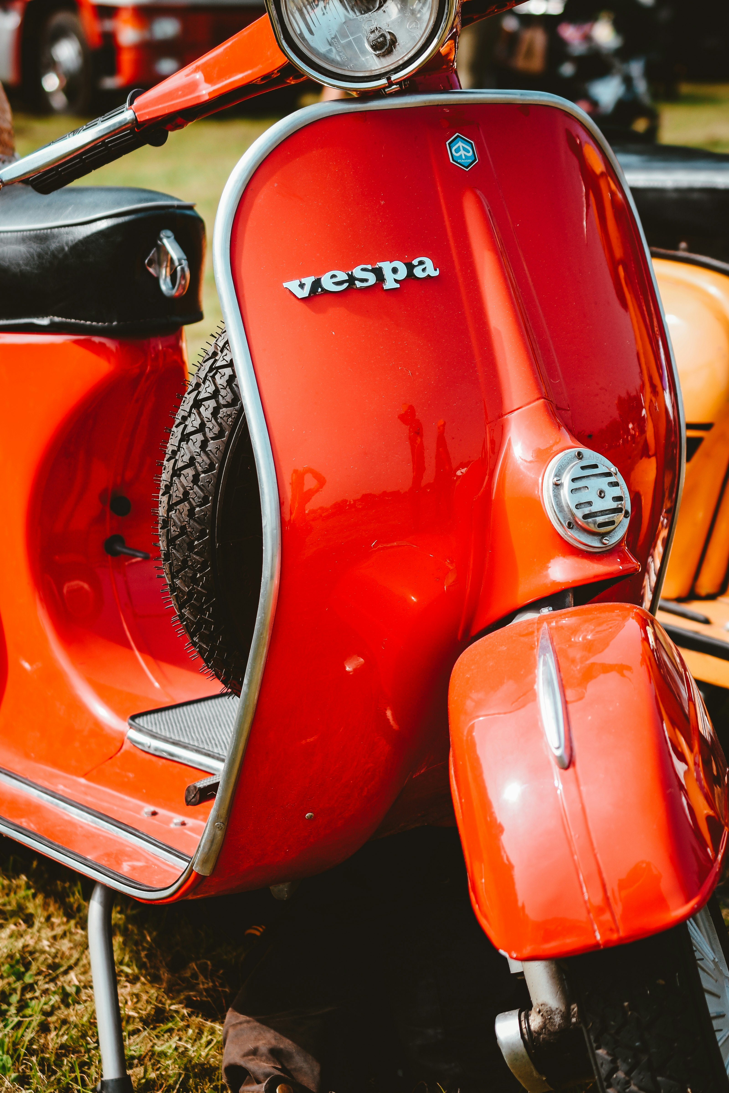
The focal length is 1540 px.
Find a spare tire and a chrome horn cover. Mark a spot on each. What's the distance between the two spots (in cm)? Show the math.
Spare tire: at (214, 520), depth ~ 136.7 cm
Chrome horn cover: at (586, 500), depth ~ 126.7 cm
Gap across the image ~ 31.6 cm
Depth gap = 136.7 - 126.7 = 10.0 cm
Distance = sqrt(gap across the image**2 + depth gap**2) = sqrt(31.6**2 + 10.0**2) = 33.1 cm
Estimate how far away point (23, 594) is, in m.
1.716
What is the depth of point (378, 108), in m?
1.316
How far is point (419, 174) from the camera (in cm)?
133.1
